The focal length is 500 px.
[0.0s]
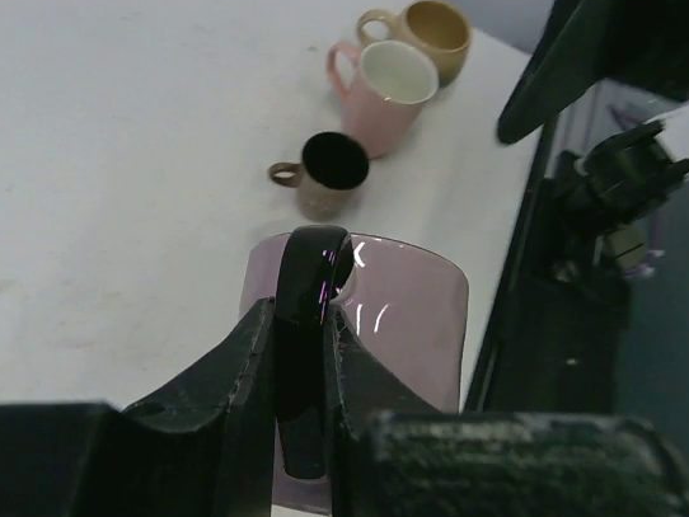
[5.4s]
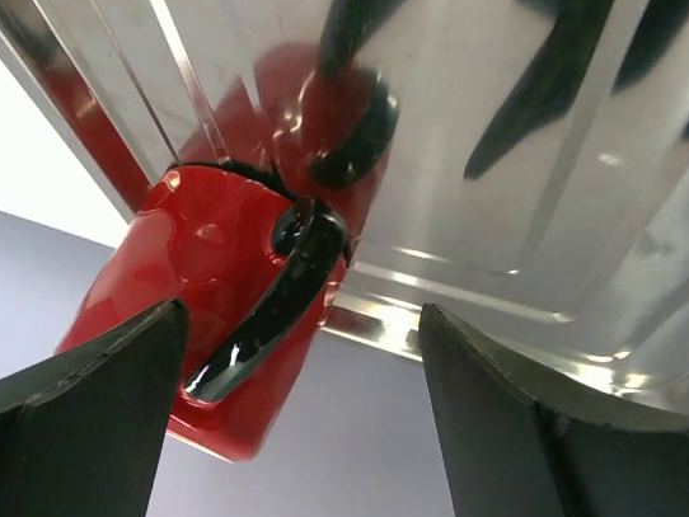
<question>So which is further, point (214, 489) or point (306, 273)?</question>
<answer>Point (214, 489)</answer>
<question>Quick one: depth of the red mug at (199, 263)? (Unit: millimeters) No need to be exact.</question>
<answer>Around 161 mm</answer>
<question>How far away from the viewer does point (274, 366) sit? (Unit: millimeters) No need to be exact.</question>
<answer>Around 158 mm</answer>
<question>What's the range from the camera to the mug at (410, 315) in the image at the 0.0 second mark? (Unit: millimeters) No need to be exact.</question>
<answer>Around 153 mm</answer>
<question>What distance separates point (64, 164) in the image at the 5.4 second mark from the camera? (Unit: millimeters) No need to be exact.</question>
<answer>Around 226 mm</answer>
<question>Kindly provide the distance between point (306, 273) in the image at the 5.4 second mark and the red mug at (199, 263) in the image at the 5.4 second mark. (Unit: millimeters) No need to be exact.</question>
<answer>Around 39 mm</answer>
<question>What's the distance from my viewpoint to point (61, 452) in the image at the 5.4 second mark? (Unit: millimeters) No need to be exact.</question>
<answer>Around 79 mm</answer>
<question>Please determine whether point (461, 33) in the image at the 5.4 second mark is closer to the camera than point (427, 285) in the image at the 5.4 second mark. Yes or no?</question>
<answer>Yes</answer>
